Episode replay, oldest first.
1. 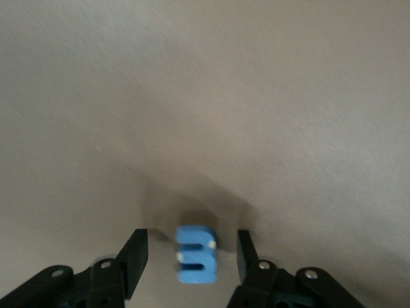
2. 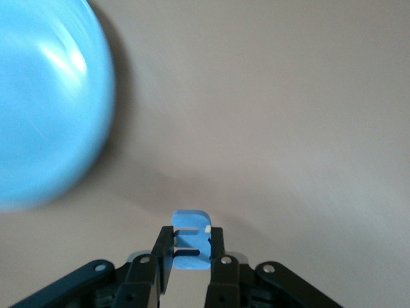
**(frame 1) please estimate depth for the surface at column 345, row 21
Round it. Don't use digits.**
Thirteen centimetres

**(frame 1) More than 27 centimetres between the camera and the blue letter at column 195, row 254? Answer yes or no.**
No

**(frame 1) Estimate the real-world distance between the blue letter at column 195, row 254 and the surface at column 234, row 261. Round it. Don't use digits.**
Three centimetres

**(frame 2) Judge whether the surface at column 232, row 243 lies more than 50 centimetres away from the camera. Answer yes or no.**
No

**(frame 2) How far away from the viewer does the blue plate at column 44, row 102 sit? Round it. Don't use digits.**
Twenty-one centimetres

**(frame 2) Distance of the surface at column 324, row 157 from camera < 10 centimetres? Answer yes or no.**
No

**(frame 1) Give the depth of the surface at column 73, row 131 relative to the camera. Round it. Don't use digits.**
Fifteen centimetres

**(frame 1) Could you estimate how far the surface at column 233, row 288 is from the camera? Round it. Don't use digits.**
Sixteen centimetres

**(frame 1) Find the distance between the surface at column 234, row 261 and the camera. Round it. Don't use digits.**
Sixteen centimetres

